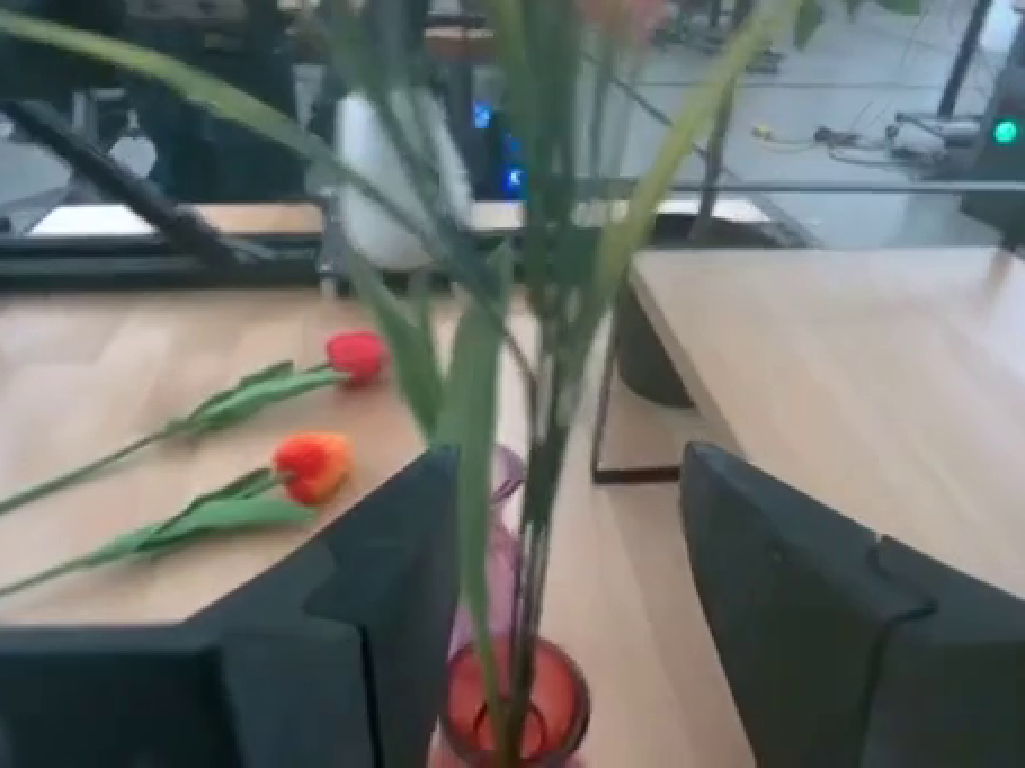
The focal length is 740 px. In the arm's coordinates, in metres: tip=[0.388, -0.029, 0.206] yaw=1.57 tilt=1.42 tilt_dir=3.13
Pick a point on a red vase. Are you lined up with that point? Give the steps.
Red vase: at (512, 712)
Going straight down, the gripper lands: below the image
Error right in the image ≈ -0.006 m
Error up in the image ≈ 0.040 m
Image right, in the arm's axes = (cos(yaw), sin(yaw)) = (cos(1.57), sin(1.57)) = (0.001, 1.000)
Image up, in the arm's axes = (-sin(yaw), cos(yaw)) = (-1.000, 0.001)
Move = error right · image right + error up · image up = -0.006 · (0.001, 1.000) + 0.040 · (-1.000, 0.001) = (-0.040, -0.006) m
Goal = tip + move = (0.388, -0.029) + (-0.040, -0.006) = (0.348, -0.035) m
Distance to move = √((-0.040)² + (-0.006)²) = 0.040 m
Lined up (within 0.02 m)? 0.040 ≥ 0.02, so no
